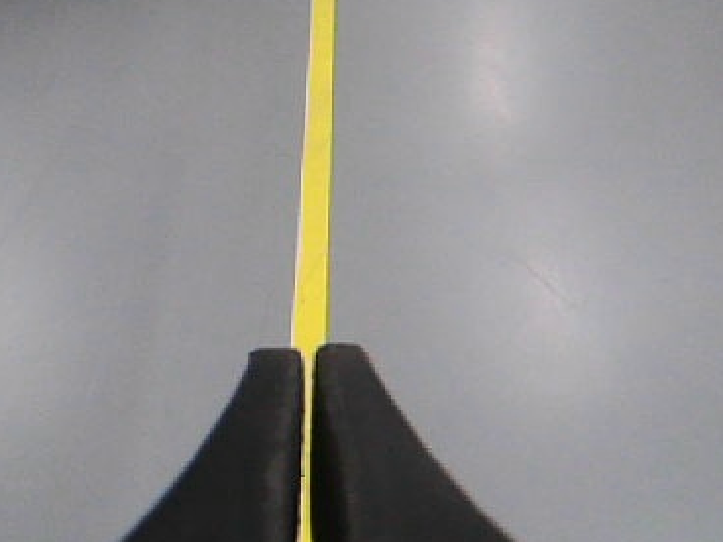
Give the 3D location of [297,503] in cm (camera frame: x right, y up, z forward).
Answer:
(-0.6, -2.3, 9.8)

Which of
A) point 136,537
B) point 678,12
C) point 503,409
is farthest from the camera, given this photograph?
point 678,12

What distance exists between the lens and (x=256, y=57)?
210.6 centimetres

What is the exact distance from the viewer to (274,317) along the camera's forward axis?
152.8cm

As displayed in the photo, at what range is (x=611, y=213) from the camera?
5.526ft

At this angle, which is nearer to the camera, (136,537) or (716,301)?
(136,537)

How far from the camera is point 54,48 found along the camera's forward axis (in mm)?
2173

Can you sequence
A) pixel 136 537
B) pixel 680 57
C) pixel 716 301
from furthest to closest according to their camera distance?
pixel 680 57, pixel 716 301, pixel 136 537

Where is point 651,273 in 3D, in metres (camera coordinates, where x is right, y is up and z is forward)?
(0.456, -0.002, 1.573)

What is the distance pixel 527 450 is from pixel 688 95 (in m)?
0.936

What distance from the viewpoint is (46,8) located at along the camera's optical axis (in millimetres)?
2320

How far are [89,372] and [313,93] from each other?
0.807m

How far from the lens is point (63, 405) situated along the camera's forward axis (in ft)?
4.649

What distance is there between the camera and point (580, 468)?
1319 millimetres

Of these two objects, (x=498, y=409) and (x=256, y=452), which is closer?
(x=256, y=452)

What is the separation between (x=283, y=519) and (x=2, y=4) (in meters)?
2.522

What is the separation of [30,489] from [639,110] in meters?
1.294

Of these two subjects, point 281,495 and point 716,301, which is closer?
point 281,495

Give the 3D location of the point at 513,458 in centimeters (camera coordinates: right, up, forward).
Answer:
(19.9, -24.6, 133.1)

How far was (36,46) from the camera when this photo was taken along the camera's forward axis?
218.4 cm

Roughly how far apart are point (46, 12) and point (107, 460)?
54.25 inches

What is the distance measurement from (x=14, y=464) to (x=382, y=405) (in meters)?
1.359

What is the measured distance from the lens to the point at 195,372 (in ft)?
4.774
